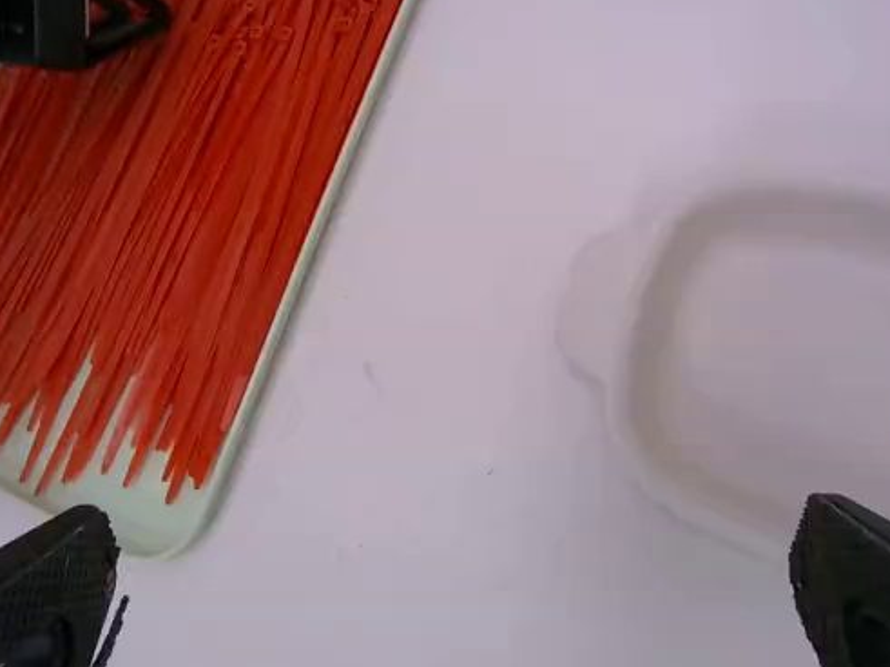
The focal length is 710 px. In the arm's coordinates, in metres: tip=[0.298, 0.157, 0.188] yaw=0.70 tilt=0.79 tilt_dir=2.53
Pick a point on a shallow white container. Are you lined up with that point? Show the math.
Shallow white container: at (153, 526)
Where the gripper would land if lowered vertically: (592, 514)
Offset right in the picture ≈ -0.213 m
Offset up in the picture ≈ -0.004 m
Picture right, in the arm's axes = (cos(yaw), sin(yaw)) = (cos(0.70), sin(0.70)) = (0.765, 0.644)
Picture up, in the arm's axes = (-sin(yaw), cos(yaw)) = (-0.644, 0.765)
Move = offset right × picture right + offset up × picture up = -0.213 × (0.765, 0.644) + (-0.004) × (-0.644, 0.765) = (-0.160, -0.140) m
Target = tip + move = (0.298, 0.157) + (-0.160, -0.140) = (0.138, 0.017) m
Distance to move = √((-0.160)² + (-0.140)²) = 0.213 m
Lined up (within 0.02 m)? 0.213 ≥ 0.02, so no
